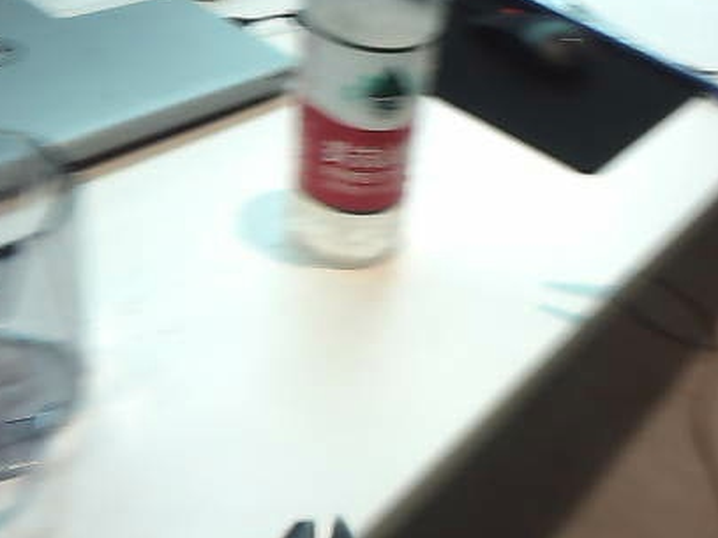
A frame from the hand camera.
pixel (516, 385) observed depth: 37.5cm
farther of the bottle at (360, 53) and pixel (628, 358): Pixel (628, 358)
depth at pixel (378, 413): 35.0cm
